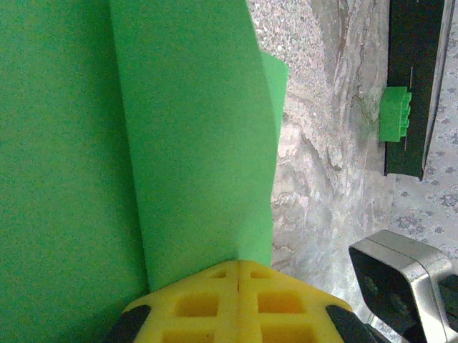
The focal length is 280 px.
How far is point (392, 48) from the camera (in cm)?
27.2
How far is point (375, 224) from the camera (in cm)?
37.6
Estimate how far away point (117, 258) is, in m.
0.063
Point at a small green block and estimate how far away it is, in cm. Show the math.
Pixel: (395, 108)
Edge pixels: (392, 141), (396, 87)
Apparent size = √((396 - 392)² + (141 - 87)²) = 54 px
True size ≈ 5.5 cm
Distance = focal length · true size / apparent size = 280 · 5.5 / 54 = 28.5 cm
